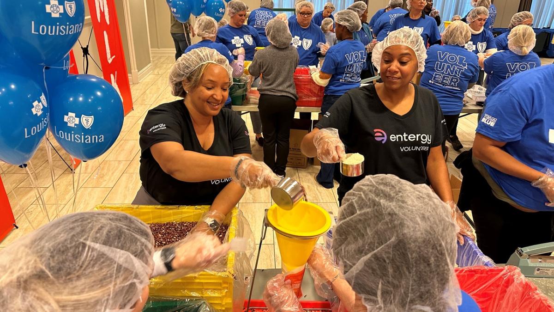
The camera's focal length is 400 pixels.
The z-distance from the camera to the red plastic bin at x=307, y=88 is 324.3 cm.
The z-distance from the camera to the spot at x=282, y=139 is 329.2 cm.
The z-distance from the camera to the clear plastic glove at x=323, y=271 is 125.1 cm.
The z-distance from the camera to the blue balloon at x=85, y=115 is 152.4 cm.
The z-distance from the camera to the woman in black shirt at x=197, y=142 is 158.6 cm.
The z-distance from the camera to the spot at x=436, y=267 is 87.8 cm.
